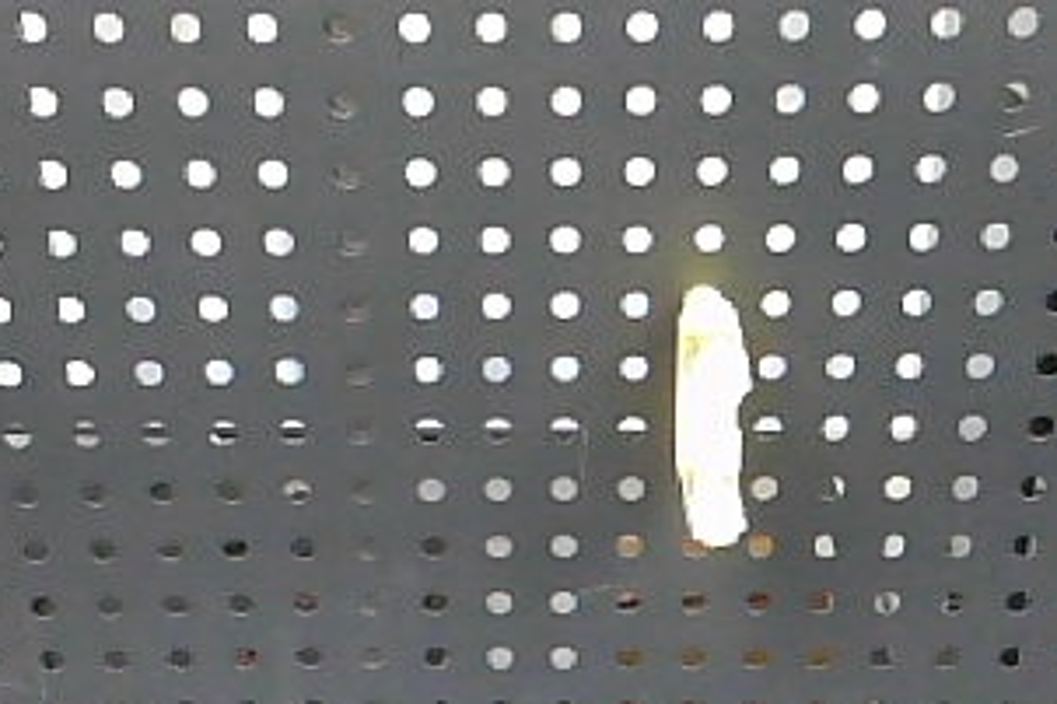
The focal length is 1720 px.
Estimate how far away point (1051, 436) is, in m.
0.401
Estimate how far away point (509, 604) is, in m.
0.421
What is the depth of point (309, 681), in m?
0.431
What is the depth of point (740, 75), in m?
0.363
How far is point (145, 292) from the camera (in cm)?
38.2
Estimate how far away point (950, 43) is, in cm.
36.1
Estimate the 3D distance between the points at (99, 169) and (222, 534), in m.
0.092
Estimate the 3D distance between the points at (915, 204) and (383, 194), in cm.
11.6
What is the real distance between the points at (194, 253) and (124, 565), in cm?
8.3
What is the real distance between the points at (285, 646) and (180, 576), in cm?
3.2
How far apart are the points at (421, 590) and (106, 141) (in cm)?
12.9
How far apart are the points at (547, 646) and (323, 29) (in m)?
0.159
